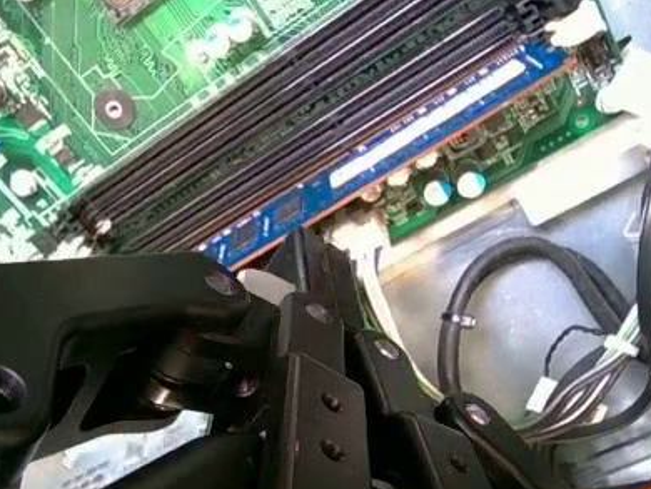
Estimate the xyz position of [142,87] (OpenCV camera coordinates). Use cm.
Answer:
(-5.2, -4.4, 18.7)

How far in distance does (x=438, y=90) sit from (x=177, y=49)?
0.072 meters

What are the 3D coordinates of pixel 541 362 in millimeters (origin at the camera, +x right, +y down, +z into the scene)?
(79, 44, 244)

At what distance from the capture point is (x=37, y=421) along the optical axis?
0.217ft

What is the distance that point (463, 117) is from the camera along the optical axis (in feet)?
0.533

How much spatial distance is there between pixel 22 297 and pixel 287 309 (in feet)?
0.155

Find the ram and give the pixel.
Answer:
(418, 157)

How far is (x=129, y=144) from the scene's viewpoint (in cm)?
19.5

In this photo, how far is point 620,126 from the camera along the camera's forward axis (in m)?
0.201

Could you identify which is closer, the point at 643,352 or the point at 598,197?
the point at 643,352

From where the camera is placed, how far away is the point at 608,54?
182 millimetres

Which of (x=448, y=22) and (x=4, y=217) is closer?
(x=448, y=22)

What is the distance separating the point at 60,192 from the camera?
20.2 cm

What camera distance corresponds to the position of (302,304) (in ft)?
0.391

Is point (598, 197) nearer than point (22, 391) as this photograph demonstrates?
No

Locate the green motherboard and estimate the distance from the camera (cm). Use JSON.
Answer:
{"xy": [167, 22], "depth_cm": 18.0}

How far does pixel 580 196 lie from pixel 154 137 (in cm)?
13.0

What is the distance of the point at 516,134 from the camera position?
0.195 metres

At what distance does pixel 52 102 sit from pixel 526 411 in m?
0.197
